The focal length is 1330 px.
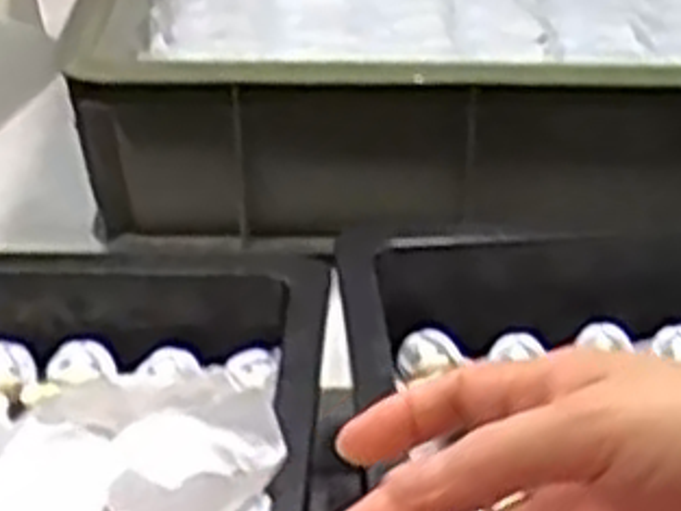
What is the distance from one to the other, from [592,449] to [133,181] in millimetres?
419

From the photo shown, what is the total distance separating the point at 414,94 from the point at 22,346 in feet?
0.717

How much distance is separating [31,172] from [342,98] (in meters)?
0.214

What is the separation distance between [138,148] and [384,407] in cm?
32.9

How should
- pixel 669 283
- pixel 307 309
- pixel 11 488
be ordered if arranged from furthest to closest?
pixel 669 283 > pixel 307 309 > pixel 11 488

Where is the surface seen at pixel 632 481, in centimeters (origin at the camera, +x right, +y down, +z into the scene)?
(7.3, 5.7, 33.0)

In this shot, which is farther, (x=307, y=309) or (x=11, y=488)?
(x=307, y=309)

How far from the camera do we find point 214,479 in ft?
1.470

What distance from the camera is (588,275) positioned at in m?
0.603

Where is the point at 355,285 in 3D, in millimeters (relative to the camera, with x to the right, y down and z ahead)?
(7, 13, 564)

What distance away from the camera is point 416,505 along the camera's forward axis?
13.77 inches

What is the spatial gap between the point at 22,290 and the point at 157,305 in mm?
59

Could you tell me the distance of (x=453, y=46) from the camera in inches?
32.49

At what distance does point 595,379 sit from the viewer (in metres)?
0.348

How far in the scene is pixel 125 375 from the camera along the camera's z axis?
559 mm

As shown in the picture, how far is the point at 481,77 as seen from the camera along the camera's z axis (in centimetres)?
63.3

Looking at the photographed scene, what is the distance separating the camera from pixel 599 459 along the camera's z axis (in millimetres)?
329

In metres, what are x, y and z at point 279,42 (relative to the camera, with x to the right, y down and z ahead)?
(-0.037, -0.133, 0.835)

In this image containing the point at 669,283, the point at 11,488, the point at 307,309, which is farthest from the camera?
the point at 669,283

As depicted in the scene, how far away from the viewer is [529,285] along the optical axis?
0.610 metres

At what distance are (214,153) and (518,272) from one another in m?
0.173
